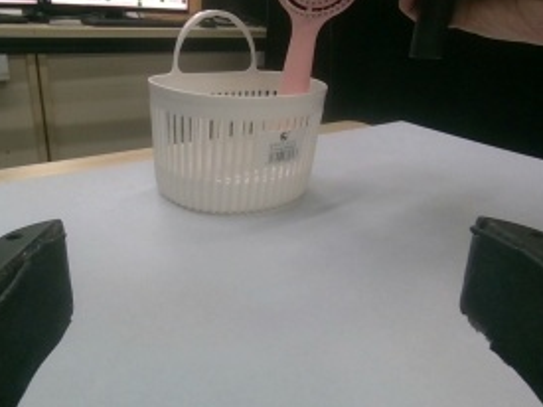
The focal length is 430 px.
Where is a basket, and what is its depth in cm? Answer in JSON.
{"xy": [235, 131], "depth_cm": 32.4}
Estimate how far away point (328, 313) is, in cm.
25.4
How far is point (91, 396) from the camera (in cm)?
19.3
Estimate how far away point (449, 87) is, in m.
1.032
